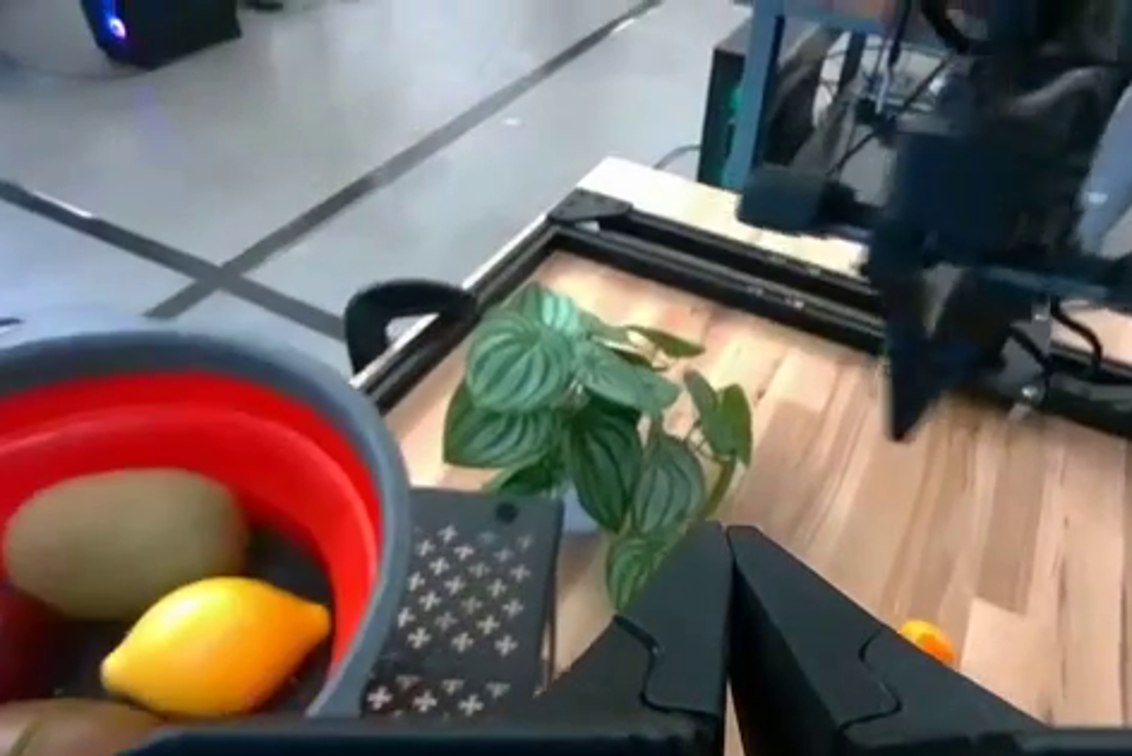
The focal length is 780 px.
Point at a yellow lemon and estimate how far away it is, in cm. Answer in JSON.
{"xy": [219, 644], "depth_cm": 23.1}
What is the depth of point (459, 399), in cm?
40.0
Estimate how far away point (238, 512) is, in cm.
27.4
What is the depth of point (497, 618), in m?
0.29
